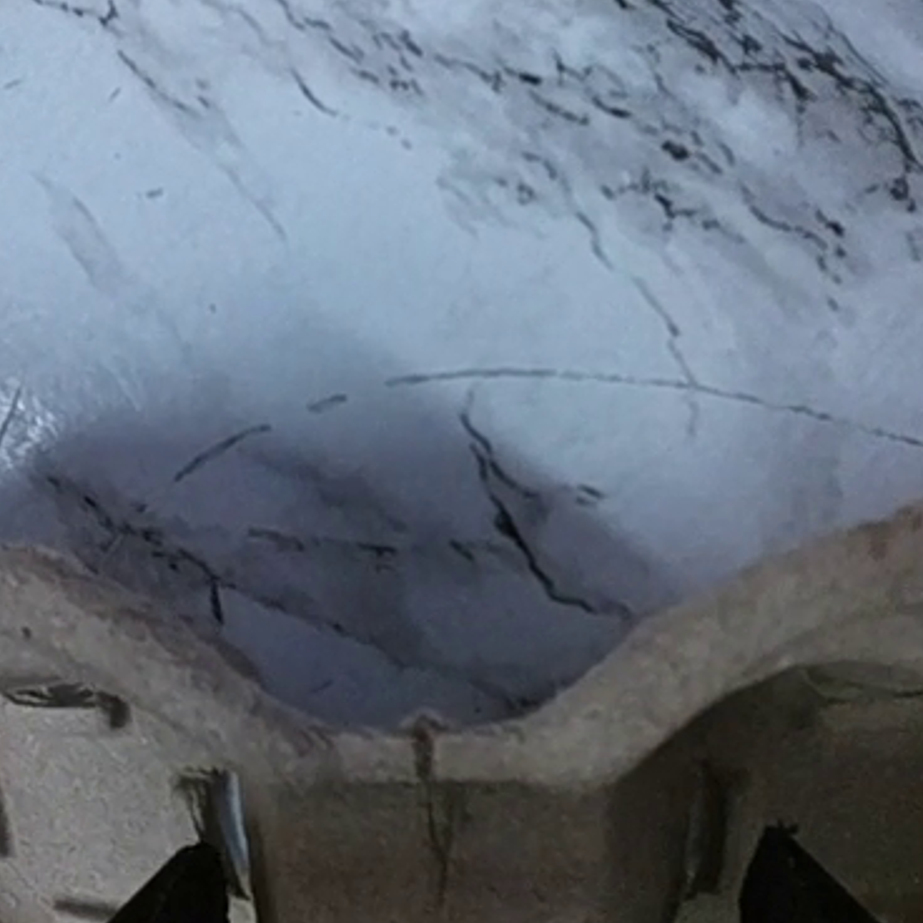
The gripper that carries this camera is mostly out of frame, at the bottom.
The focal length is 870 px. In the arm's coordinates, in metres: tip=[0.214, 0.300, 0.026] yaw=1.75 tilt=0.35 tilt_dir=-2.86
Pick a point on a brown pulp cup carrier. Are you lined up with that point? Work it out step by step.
Brown pulp cup carrier: pixel (510, 889)
Where the gripper would land: (485, 893)
Offset right in the image: about 0.003 m
Offset up in the image: about 0.019 m
Image right, in the arm's axes = (cos(yaw), sin(yaw)) = (cos(1.75), sin(1.75)) = (-0.178, 0.984)
Image up, in the arm's axes = (-sin(yaw), cos(yaw)) = (-0.984, -0.178)
Move = offset right * image right + offset up * image up = 0.003 * (-0.178, 0.984) + 0.019 * (-0.984, -0.178) = (-0.019, 0.000) m
Goal = tip + move = (0.214, 0.300) + (-0.019, 0.000) = (0.195, 0.300) m
Distance to move = sqrt((-0.019)^2 + 0.000^2) = 0.019 m
Lined up (within 0.02 m)? 0.019 < 0.02, so yes
